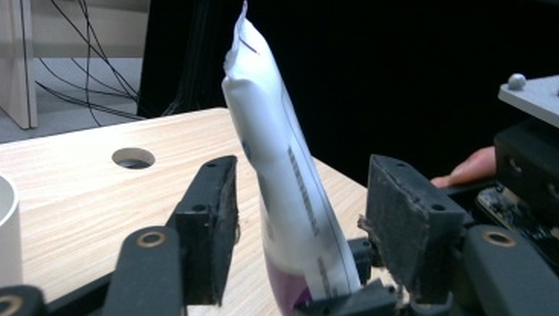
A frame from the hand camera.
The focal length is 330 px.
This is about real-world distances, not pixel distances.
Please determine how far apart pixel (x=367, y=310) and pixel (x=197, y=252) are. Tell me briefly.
Just about 7.5 centimetres.

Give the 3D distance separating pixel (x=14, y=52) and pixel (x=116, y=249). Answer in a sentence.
That's roughly 145.1 centimetres.

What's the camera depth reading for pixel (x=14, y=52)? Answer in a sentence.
It's roughly 129.4 centimetres from the lens.

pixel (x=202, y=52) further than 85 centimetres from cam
Yes.

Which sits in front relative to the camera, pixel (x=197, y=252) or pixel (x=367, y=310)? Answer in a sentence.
Pixel (x=197, y=252) is nearer.

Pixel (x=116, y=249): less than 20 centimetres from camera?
No.

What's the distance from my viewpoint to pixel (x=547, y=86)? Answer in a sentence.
It's roughly 13.3 centimetres from the lens.

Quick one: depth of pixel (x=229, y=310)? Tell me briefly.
Close to 26.4 centimetres.

